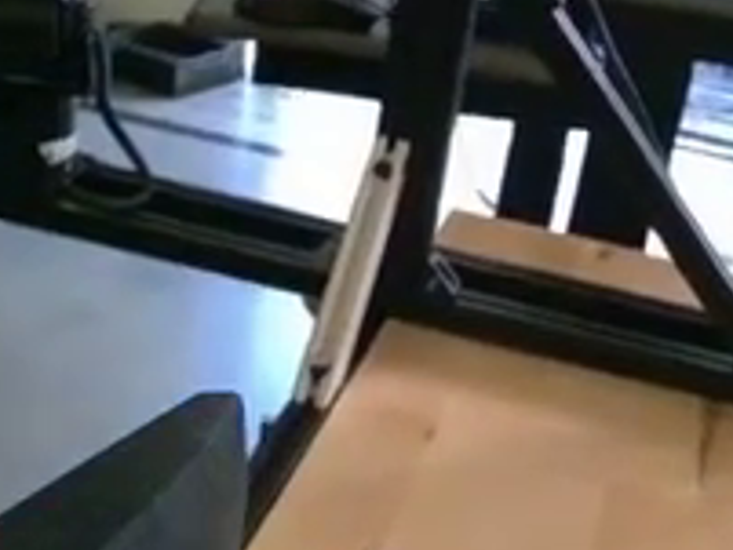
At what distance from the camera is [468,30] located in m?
0.624

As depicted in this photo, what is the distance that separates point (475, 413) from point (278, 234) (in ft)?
0.632

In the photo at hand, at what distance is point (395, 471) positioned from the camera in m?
0.565

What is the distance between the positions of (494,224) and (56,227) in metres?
0.297

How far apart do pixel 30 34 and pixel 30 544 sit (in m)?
0.650

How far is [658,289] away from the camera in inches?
29.34

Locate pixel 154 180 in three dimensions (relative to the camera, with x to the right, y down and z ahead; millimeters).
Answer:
(-133, -61, 761)

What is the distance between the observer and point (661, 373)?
66.7cm

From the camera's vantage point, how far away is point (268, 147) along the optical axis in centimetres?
323.8

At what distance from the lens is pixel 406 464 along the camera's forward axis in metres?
0.572

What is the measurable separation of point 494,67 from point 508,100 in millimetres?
36

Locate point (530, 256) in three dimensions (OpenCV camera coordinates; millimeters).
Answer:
(111, -13, 784)

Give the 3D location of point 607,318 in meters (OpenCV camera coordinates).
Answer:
(0.146, 0.026, 0.708)

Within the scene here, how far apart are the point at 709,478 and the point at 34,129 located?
17.37 inches

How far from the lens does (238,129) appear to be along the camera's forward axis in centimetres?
333.4

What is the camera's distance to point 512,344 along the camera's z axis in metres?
0.685

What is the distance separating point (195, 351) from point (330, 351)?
5.627 feet

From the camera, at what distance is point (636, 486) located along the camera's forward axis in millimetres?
576
